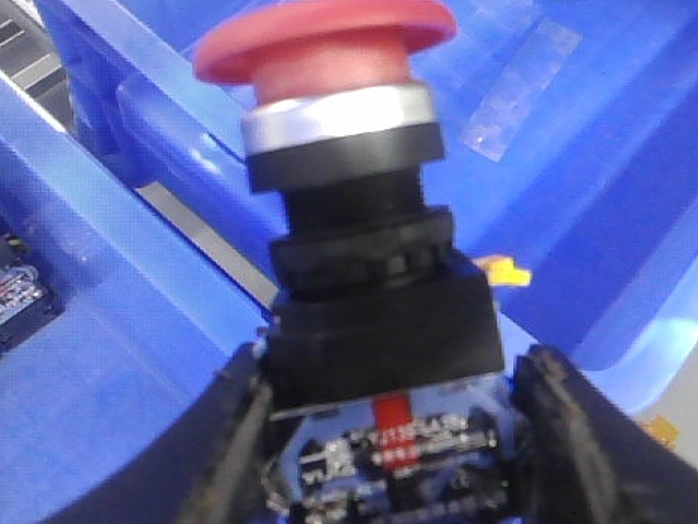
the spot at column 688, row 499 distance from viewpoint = 7.3 cm
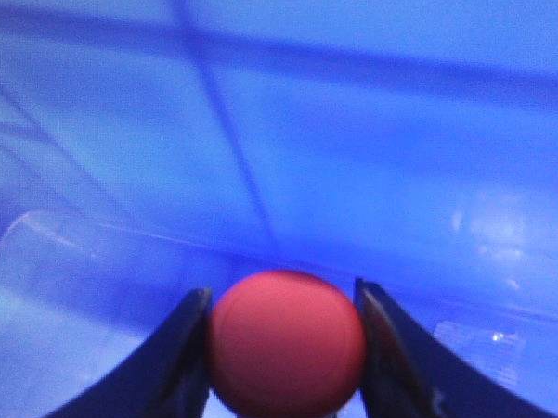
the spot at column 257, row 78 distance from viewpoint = 9.1 cm
